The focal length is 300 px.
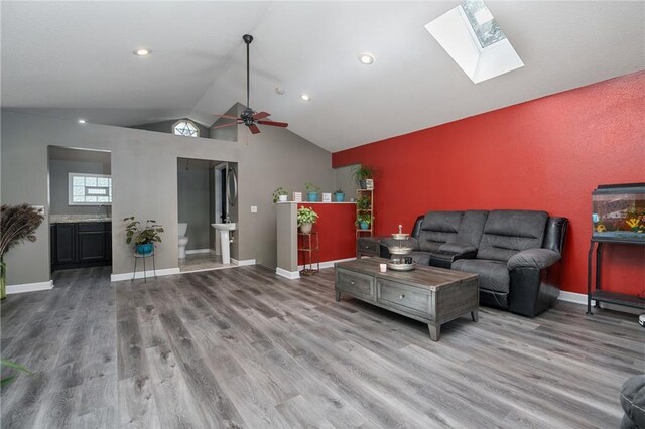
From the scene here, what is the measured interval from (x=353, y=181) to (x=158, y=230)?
153 inches

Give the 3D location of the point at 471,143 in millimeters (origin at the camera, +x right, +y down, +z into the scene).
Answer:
(2173, -1039, 4445)

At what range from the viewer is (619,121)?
3203 mm

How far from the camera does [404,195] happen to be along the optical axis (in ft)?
17.8

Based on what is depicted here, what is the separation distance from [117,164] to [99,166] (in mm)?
2180

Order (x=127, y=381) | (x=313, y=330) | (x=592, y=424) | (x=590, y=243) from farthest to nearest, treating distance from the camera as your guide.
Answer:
(x=590, y=243) → (x=313, y=330) → (x=127, y=381) → (x=592, y=424)

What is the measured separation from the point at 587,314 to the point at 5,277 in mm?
7003

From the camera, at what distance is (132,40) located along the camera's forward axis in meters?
2.98

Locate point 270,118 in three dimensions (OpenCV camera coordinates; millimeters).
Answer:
(-1040, -1929, 6094)

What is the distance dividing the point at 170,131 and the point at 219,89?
88.9 inches

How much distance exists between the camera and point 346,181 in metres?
6.88

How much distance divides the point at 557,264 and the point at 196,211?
732 cm

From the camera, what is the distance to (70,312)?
3346mm

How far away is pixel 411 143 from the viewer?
5.25 metres

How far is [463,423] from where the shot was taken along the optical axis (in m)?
1.60

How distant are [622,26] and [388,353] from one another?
345 centimetres

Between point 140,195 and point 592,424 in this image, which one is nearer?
point 592,424

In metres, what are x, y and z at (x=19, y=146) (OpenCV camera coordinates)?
(-4.16, -0.93, 4.18)

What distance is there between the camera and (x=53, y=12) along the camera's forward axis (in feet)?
7.75

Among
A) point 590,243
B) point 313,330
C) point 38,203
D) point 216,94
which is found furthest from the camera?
point 216,94

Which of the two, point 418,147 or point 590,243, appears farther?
point 418,147

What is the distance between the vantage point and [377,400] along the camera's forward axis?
1.80 metres

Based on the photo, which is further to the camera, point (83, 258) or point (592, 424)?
point (83, 258)
